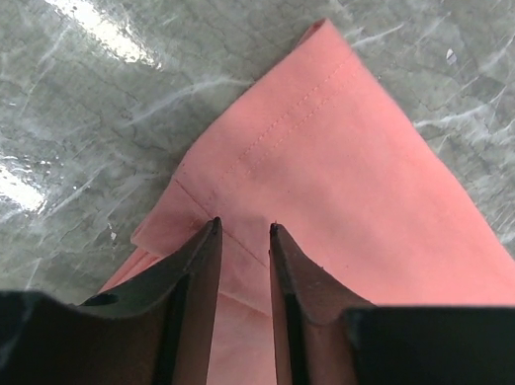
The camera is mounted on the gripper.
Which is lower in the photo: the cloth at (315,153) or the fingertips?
the fingertips
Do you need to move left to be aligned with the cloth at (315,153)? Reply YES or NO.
NO
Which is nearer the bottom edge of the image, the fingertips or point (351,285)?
point (351,285)
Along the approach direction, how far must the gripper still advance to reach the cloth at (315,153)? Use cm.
4.3 cm
